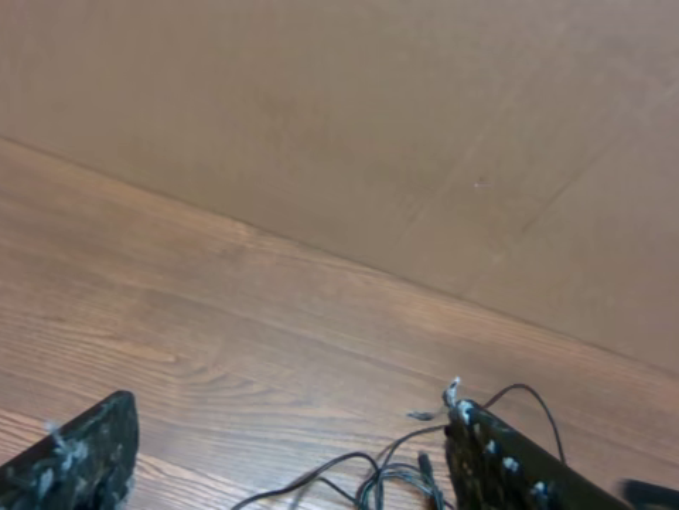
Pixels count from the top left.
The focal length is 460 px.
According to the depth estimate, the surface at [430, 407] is 661 millimetres from the camera.
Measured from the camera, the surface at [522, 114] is 546 millimetres away.
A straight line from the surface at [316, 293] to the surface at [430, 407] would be 232 millimetres long.
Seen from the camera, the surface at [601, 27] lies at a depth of 468 millimetres.
